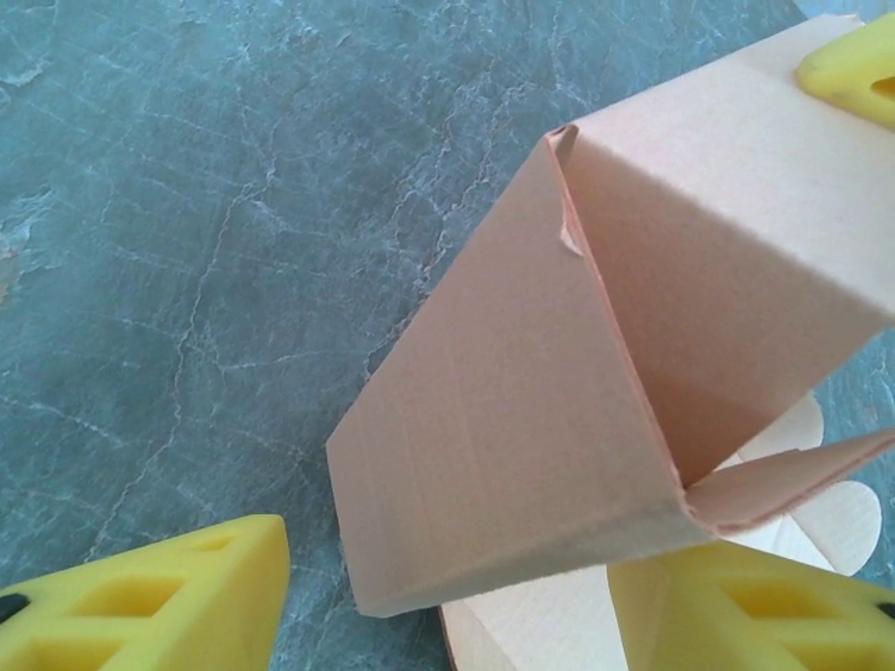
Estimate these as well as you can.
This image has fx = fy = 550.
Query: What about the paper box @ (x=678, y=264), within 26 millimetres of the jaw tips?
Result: Nope
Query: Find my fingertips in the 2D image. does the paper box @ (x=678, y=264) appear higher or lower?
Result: Higher
